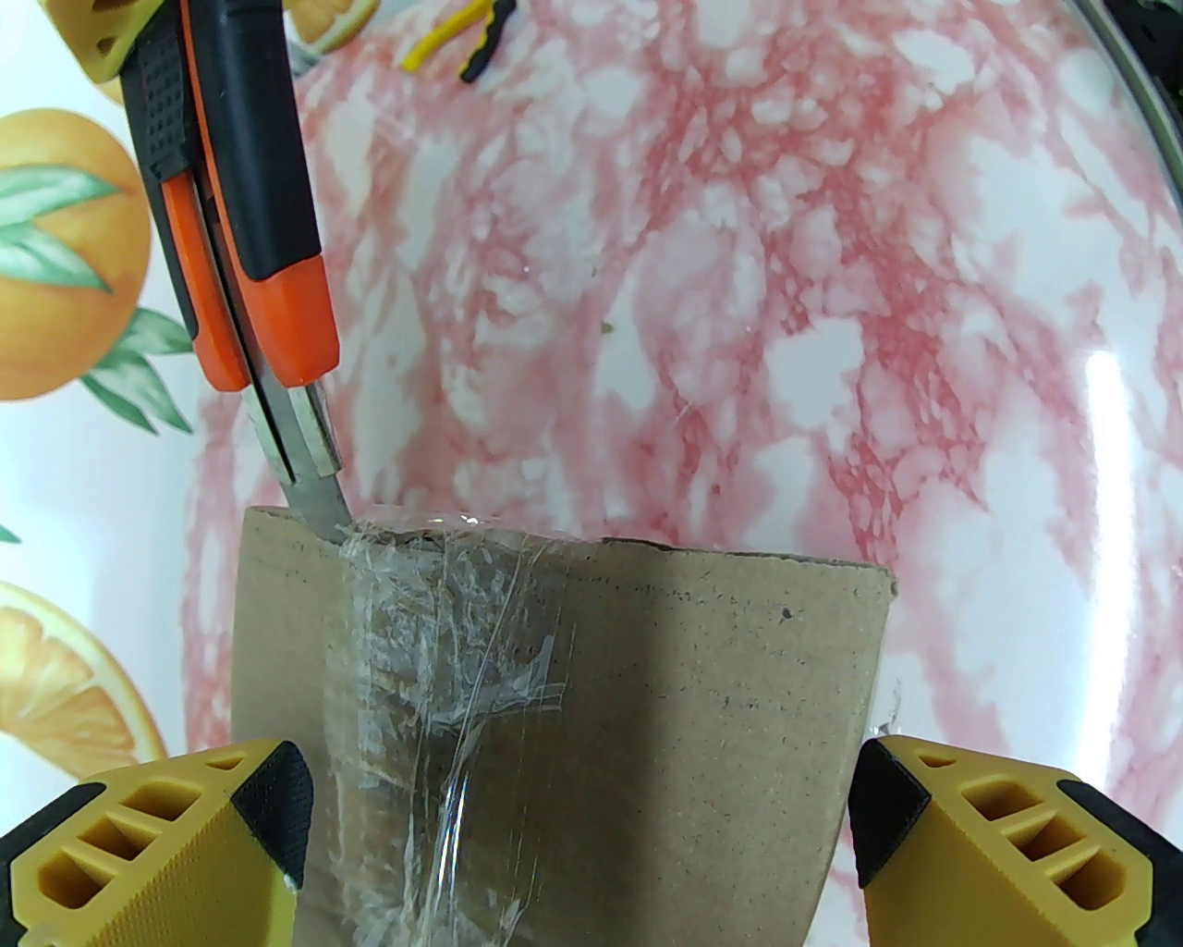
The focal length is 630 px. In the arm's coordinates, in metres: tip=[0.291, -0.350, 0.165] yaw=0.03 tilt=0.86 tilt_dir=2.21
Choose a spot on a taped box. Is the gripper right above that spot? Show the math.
Taped box: at (552, 741)
Where the gripper would land: (568, 755)
Offset right in the image ≈ -0.003 m
Offset up in the image ≈ 0.002 m
Image right, in the arm's axes = (cos(yaw), sin(yaw)) = (cos(0.03), sin(0.03)) = (1.000, 0.030)
Image up, in the arm's axes = (-sin(yaw), cos(yaw)) = (-0.030, 1.000)
Move = offset right × image right + offset up × image up = -0.003 × (1.000, 0.030) + 0.002 × (-0.030, 1.000) = (-0.003, 0.002) m
Goal = tip + move = (0.291, -0.350) + (-0.003, 0.002) = (0.288, -0.348) m
Length of the move = √((-0.003)² + 0.002²) = 0.004 m
Lined up (within 0.02 m)? 0.004 < 0.02, so yes
